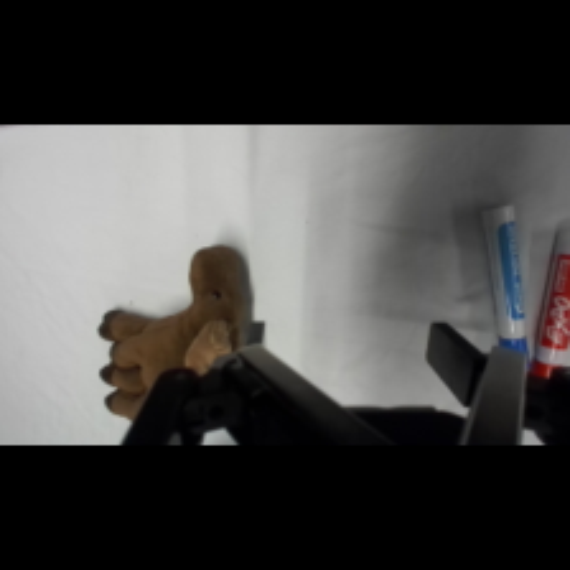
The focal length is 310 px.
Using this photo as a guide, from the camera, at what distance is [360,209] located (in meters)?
0.248

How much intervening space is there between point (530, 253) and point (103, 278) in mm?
398

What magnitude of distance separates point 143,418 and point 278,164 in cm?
23.1

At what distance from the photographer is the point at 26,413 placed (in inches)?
16.78

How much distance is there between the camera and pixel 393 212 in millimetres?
241

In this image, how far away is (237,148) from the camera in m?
0.271

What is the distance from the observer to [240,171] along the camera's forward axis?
274mm

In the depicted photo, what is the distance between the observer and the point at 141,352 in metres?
0.275

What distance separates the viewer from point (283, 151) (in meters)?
0.259

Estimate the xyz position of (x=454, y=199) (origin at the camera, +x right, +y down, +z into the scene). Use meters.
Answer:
(0.124, -0.066, 0.226)

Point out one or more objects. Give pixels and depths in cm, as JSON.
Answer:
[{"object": "blue pen", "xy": [507, 278], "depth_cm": 21.5}]

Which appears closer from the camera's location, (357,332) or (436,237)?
(436,237)

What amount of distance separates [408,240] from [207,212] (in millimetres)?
180

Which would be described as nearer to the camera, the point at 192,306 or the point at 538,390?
the point at 538,390

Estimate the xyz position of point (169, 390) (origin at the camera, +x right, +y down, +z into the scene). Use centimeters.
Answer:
(-3.6, 3.1, 9.4)

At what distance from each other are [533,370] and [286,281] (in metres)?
0.202

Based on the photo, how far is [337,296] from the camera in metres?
0.265
